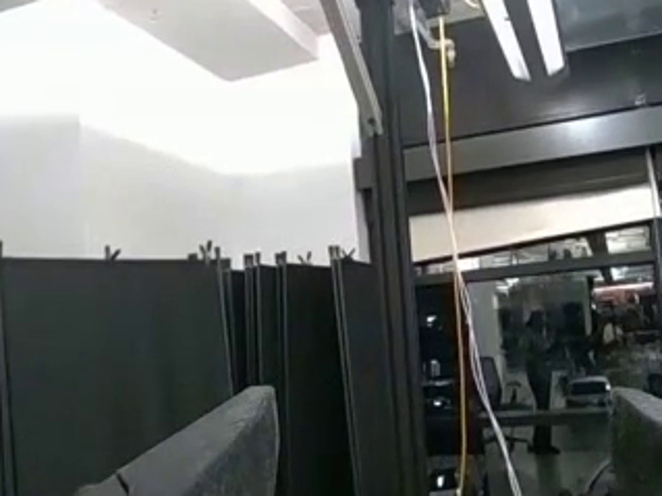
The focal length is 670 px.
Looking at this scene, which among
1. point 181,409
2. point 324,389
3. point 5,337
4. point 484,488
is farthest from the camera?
point 484,488

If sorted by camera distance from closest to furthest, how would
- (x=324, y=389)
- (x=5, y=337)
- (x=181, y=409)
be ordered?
(x=5, y=337)
(x=181, y=409)
(x=324, y=389)

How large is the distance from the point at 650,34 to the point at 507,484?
2399 millimetres

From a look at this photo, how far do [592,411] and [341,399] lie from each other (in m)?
1.344

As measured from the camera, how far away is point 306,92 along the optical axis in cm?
372.1

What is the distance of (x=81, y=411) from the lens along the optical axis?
229.6 centimetres

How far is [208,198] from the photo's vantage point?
3436 mm

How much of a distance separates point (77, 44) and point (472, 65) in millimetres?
1931

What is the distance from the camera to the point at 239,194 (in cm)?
355.7

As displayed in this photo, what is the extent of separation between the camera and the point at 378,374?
3074 mm

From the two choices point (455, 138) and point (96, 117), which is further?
point (455, 138)

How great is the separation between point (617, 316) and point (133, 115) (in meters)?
2.592

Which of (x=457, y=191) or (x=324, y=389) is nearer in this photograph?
(x=324, y=389)

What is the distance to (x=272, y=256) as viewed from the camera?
10.668 feet

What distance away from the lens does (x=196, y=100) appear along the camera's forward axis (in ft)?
11.688

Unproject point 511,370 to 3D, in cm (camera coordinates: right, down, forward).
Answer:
(98.3, 66.4, 353.3)

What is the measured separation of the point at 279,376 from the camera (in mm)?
2925

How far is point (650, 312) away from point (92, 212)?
106.87 inches

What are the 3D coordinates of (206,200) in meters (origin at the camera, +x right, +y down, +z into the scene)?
(-0.606, -0.231, 3.421)

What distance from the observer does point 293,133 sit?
12.111ft

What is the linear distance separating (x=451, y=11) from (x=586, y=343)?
1859 millimetres

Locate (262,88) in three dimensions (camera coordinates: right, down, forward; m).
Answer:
(-0.355, -0.853, 3.724)

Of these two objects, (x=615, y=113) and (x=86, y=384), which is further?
(x=615, y=113)
